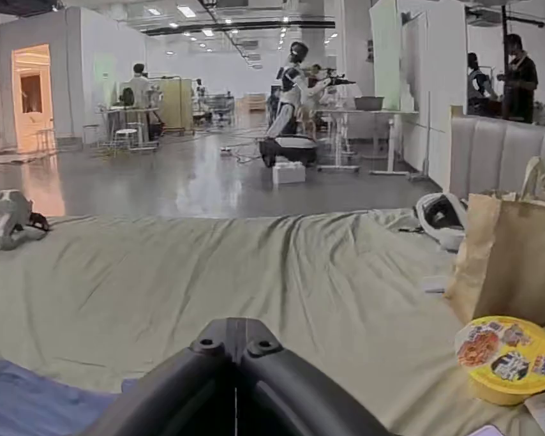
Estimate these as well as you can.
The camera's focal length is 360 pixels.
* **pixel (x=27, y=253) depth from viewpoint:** 93.0cm
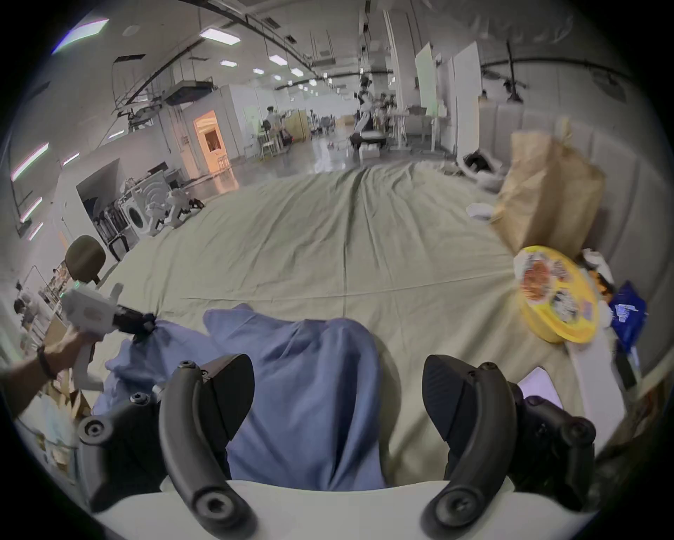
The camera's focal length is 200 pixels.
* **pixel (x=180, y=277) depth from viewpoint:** 42.7cm
